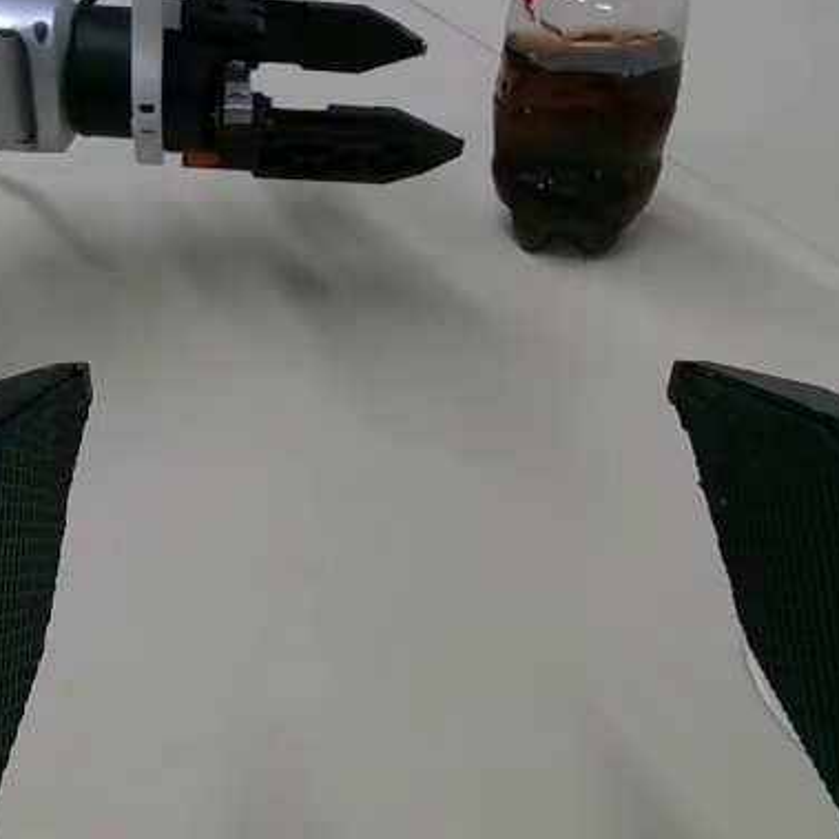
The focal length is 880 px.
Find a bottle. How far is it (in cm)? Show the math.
Position in the image: (596, 25)
Endpoints: (507, 35), (681, 64)
Size in the image = sqrt((681 - 507)**2 + (64 - 35)**2) = 176 px
True size ~ 6.4 cm
Distance = focal length * true size / size in the image = 880 * 6.4 / 176 = 32.0 cm
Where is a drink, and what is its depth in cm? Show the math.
Position in the image: (585, 102)
Endpoints: (497, 136), (665, 143)
Size in the image = sqrt((665 - 497)**2 + (143 - 136)**2) = 168 px
True size ~ 6.3 cm
Distance = focal length * true size / size in the image = 880 * 6.3 / 168 = 33.0 cm
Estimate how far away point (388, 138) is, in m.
0.309
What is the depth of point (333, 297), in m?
0.359
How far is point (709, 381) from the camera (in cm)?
9.4
